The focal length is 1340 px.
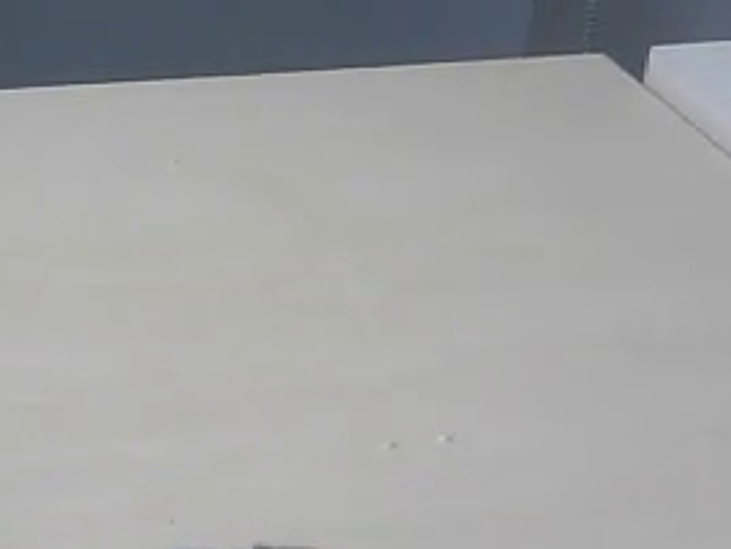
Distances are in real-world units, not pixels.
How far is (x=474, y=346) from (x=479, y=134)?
187 mm

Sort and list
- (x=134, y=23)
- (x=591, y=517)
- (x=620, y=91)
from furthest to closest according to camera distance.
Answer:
(x=134, y=23)
(x=620, y=91)
(x=591, y=517)

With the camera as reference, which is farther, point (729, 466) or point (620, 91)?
point (620, 91)

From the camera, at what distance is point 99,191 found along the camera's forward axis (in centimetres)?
57.8

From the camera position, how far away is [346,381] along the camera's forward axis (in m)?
0.47

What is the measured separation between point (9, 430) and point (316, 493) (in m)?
0.10

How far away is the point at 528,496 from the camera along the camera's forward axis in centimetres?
42.5

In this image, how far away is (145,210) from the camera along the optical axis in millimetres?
567

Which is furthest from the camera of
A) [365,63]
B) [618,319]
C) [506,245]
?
[365,63]

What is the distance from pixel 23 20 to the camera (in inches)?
35.89

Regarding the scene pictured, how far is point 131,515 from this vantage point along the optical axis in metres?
0.40

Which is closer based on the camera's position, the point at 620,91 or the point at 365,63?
the point at 620,91

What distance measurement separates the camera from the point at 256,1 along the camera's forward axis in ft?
3.20

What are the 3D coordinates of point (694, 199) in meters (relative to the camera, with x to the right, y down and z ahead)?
(0.145, -0.033, 0.609)

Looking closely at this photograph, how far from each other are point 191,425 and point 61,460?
4.5cm

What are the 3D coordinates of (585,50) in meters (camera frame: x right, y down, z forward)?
(0.178, -0.182, 1.113)

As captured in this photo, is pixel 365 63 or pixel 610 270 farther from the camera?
pixel 365 63

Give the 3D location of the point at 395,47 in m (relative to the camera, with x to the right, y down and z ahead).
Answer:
(0.023, -0.175, 1.040)

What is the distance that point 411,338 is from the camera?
497mm

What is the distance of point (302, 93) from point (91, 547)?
0.35 metres

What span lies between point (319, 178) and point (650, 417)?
0.20 metres

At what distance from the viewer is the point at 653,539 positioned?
16.25 inches

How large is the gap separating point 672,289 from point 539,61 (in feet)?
0.78
